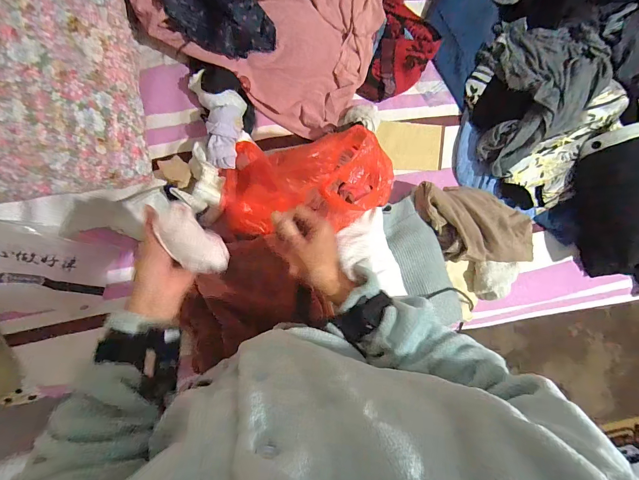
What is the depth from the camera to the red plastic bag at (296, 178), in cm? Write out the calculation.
Edge pixels: (222, 196), (393, 169)
Physical size across the view ≈ 30.8 cm
Size in the image = √((393 − 222)² + (196 − 169)²) = 173 px
Focal length ≈ 320 px
Depth = focal length × physical size ÷ size in the image = 320 × 30.8 ÷ 173 = 57.0 cm
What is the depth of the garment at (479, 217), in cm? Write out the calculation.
Edge pixels: (415, 208), (532, 225)
Physical size across the view ≈ 24.8 cm
Size in the image = √((532 − 415)² + (225 − 208)²) = 118 px
Depth = focal length × physical size ÷ size in the image = 320 × 24.8 ÷ 118 = 67.3 cm
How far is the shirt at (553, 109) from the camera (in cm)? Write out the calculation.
Edge pixels: (503, 23), (502, 177)
Physical size across the view ≈ 32.3 cm
Size in the image = √((503 − 502)² + (177 − 23)²) = 154 px
Depth = focal length × physical size ÷ size in the image = 320 × 32.3 ÷ 154 = 67.1 cm
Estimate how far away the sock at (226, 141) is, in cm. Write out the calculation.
Edge pixels: (225, 105), (224, 169)
Physical size across the view ≈ 11.5 cm
Size in the image = √((225 − 224)² + (169 − 105)²) = 64 px
Depth = focal length × physical size ÷ size in the image = 320 × 11.5 ÷ 64 = 57.5 cm
